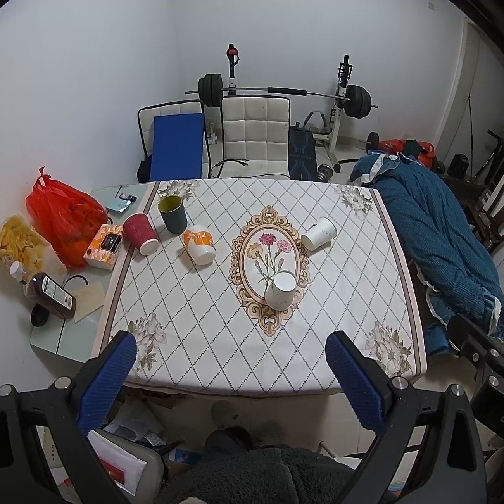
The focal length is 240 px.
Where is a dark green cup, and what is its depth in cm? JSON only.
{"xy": [173, 214], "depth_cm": 64.1}
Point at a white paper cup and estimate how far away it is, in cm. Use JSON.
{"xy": [281, 290], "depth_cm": 49.6}
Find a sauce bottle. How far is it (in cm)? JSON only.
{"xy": [50, 295], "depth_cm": 48.0}
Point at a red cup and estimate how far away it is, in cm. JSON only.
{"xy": [140, 233], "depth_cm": 63.9}
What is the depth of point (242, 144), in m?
1.328
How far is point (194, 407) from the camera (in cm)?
102.7
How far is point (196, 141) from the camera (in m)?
1.203
